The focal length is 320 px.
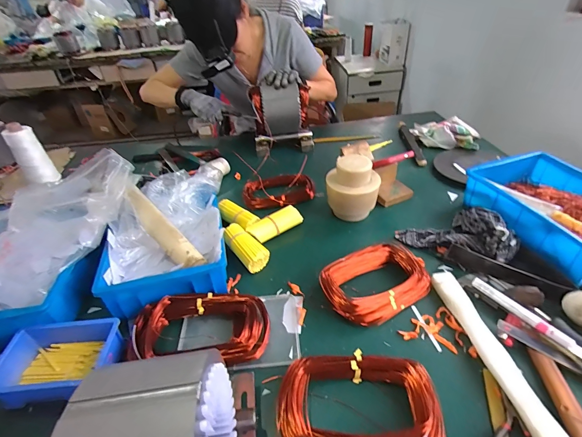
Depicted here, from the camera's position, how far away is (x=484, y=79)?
1444 mm

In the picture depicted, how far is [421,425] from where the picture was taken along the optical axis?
14.24 inches

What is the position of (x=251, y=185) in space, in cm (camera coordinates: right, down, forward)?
(-10.2, -8.4, 81.0)

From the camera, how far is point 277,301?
1.774 ft

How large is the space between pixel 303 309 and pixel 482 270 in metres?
0.32

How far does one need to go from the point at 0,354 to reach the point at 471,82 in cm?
184.9

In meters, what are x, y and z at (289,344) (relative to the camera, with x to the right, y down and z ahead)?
(-0.002, 0.192, 0.479)

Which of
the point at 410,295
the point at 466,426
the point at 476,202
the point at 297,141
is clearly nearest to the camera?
the point at 466,426

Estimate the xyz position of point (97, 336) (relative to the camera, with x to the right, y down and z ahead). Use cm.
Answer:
(-29.8, 18.2, 48.6)

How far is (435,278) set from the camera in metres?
0.53

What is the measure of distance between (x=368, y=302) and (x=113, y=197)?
1.559ft

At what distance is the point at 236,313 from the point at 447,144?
0.79 m

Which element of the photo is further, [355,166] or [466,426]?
[355,166]

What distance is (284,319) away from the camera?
51.2 centimetres

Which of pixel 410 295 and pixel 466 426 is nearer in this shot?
pixel 466 426

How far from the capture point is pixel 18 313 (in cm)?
44.2

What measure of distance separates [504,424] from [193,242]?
0.51 metres

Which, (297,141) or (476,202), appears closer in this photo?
(476,202)

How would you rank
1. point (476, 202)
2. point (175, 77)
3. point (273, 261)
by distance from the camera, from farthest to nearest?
1. point (175, 77)
2. point (476, 202)
3. point (273, 261)

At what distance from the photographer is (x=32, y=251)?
0.55 metres

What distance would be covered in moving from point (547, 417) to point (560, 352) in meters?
0.11

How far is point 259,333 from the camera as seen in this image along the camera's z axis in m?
0.47

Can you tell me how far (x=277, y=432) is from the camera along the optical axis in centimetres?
38.8
